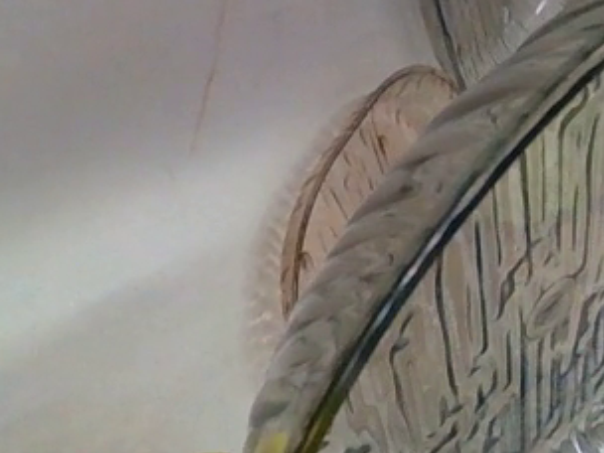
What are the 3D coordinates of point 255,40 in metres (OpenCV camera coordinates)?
(-0.016, -0.062, 0.261)

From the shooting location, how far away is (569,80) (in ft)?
0.247

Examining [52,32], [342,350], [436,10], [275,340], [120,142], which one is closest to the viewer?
[342,350]

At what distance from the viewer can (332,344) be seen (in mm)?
72

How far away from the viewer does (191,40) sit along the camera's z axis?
23.7 cm

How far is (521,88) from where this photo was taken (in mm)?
77

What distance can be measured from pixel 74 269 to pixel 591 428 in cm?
13.5

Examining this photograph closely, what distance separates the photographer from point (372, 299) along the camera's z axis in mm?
71

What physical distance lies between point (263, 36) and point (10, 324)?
0.127m

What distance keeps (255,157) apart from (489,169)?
7.82 inches

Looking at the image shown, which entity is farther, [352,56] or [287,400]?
[352,56]

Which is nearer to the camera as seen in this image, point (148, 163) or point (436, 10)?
point (148, 163)

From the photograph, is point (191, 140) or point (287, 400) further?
point (191, 140)

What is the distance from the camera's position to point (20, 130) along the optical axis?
194mm

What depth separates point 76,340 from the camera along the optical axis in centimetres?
21.7

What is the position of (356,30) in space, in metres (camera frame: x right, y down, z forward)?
(0.021, -0.076, 0.306)

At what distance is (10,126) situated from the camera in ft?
0.631

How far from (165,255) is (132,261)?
1.3 centimetres

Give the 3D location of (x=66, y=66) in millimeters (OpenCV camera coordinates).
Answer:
(-63, -43, 203)

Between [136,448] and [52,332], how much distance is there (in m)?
0.052

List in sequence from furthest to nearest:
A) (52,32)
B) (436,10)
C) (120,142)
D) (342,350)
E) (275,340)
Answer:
(436,10), (275,340), (120,142), (52,32), (342,350)

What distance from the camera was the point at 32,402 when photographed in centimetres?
20.8

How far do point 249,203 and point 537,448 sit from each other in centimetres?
13.2
